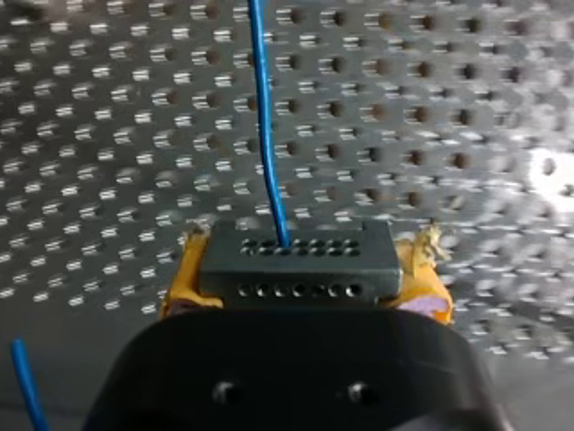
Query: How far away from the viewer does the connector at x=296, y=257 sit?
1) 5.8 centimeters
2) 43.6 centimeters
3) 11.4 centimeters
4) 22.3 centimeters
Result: 3
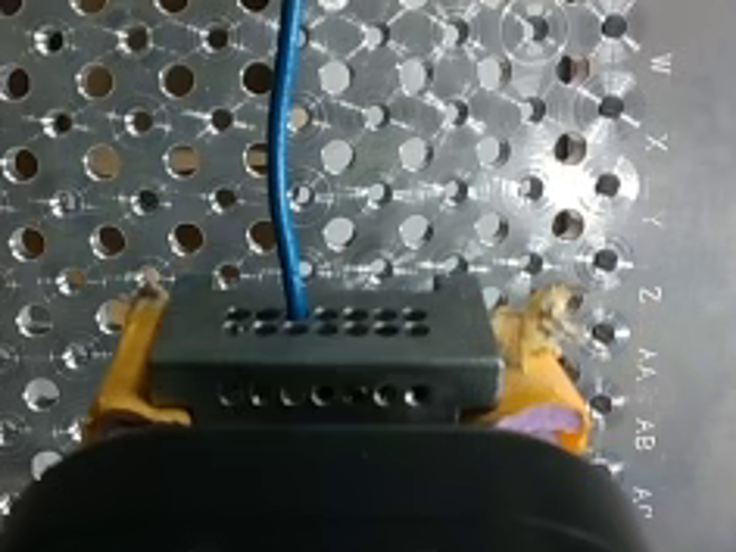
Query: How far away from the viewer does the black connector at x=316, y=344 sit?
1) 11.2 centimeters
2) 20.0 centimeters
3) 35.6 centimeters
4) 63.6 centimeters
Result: 1
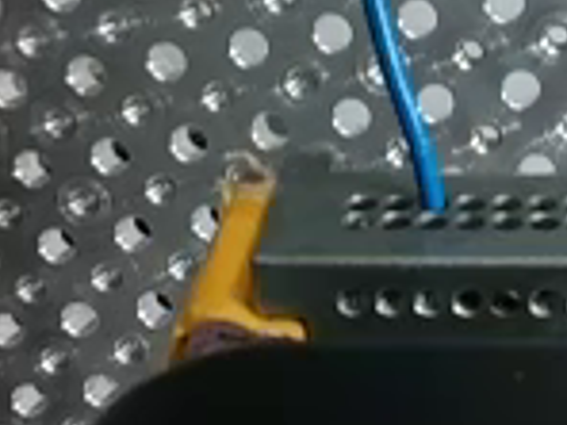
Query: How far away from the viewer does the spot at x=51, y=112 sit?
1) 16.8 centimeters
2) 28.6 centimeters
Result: 2
